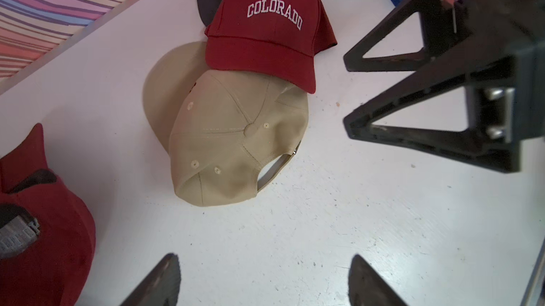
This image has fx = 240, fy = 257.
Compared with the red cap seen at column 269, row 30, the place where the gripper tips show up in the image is lower.
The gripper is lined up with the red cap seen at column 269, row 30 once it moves 13 mm to the right and 58 mm up.
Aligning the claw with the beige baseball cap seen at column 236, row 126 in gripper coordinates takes 26 mm to the left and 23 mm down.
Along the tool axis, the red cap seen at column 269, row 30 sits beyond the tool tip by 284 mm.
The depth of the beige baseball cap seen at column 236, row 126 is 258 mm.
